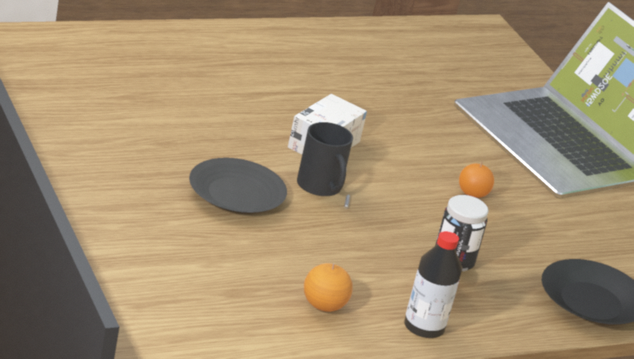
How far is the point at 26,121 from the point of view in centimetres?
313.4

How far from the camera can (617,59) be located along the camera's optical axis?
137.64 inches

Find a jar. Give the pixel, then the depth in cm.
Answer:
(466, 226), 294.1 cm

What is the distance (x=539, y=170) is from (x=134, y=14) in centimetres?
225.8

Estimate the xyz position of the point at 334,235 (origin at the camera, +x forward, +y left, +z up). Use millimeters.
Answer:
(3016, -29, -92)

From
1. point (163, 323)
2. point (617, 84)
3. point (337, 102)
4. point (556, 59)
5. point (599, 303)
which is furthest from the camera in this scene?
point (556, 59)

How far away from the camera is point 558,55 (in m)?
5.612

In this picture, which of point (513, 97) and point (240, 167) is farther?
point (513, 97)

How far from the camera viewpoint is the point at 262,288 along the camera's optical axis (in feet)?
9.345

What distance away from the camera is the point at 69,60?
3.341 meters

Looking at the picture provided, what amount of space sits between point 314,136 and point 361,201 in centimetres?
13.8

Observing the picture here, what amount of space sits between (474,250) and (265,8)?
103.92 inches

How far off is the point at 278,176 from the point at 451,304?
1.459 feet

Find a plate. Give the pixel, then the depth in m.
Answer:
[591,290], 3.014 m

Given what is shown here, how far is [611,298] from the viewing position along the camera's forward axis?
9.867ft

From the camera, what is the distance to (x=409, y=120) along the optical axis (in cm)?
339.4

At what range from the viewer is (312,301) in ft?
9.194

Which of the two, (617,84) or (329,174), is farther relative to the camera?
(617,84)

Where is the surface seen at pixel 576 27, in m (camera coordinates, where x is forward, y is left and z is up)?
(5.811, -0.825, 0.485)
